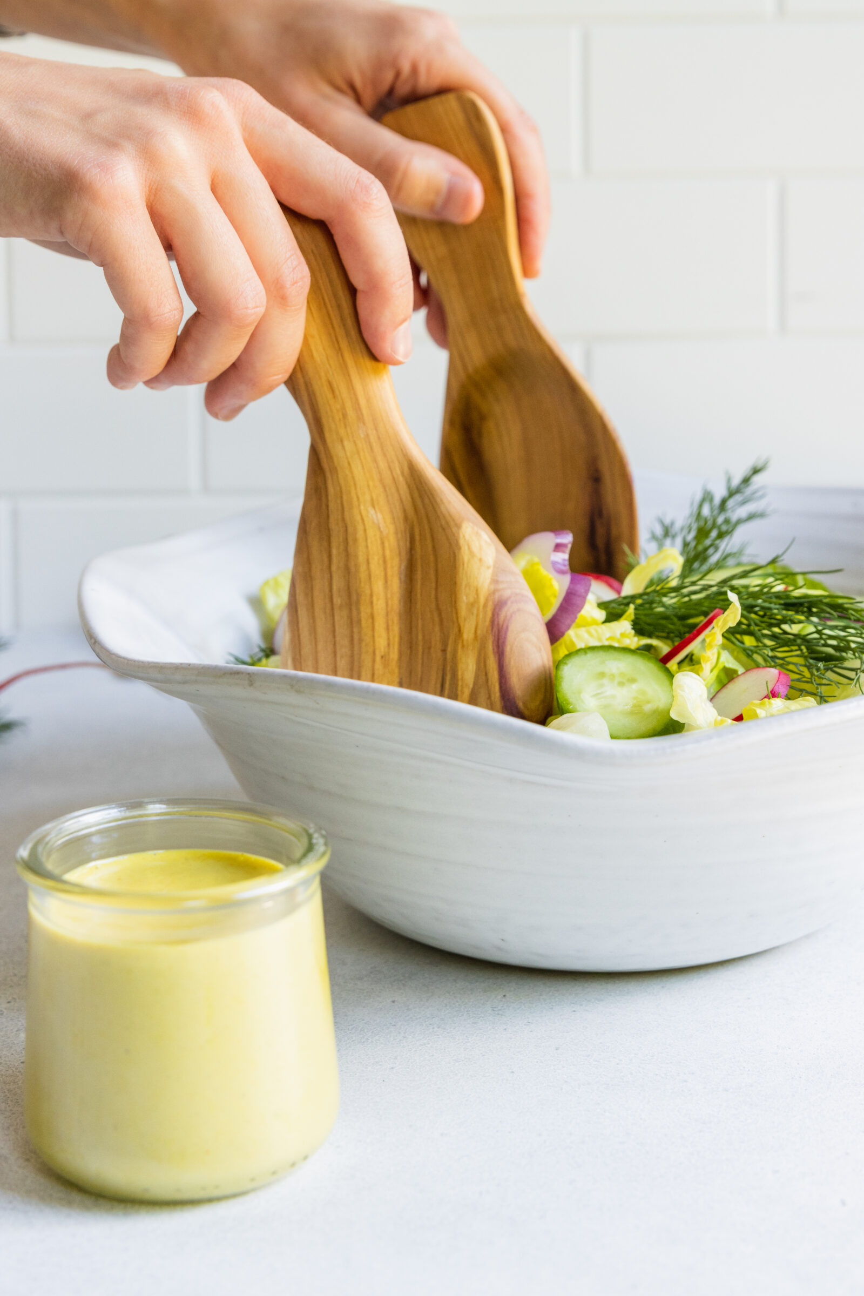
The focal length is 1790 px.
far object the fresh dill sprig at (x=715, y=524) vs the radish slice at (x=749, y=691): fresh dill sprig
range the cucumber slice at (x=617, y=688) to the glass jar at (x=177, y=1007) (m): 0.173
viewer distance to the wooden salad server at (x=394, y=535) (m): 0.535
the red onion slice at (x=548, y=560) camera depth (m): 0.615
